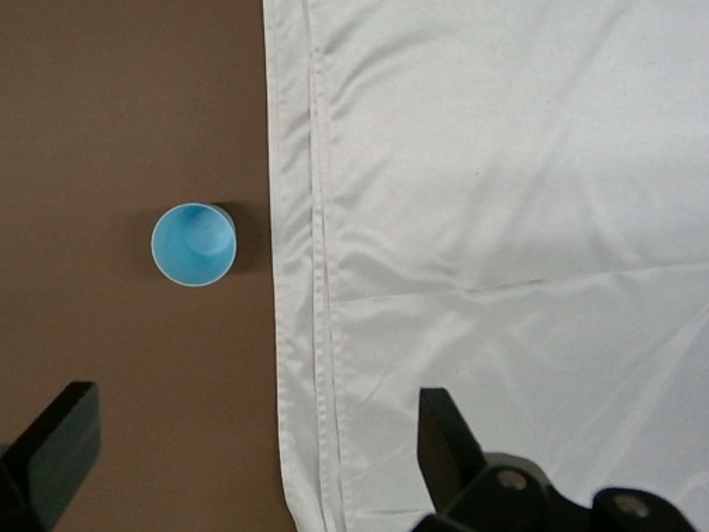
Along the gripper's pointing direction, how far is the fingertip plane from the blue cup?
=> ~40.8 centimeters
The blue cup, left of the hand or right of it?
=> left
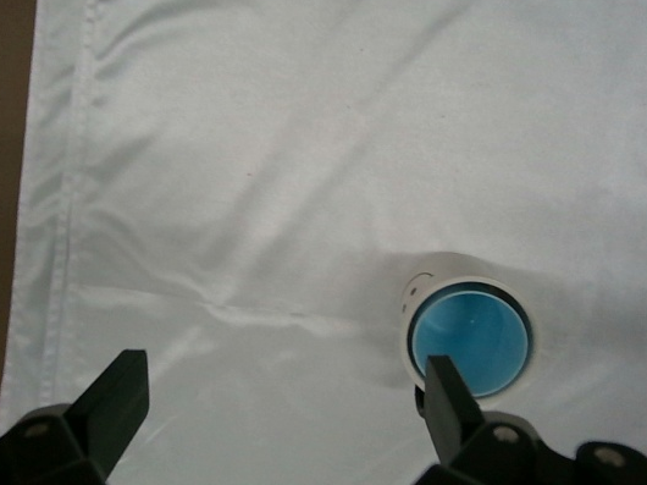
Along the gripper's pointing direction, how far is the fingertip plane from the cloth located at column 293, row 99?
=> ~24.9 centimeters
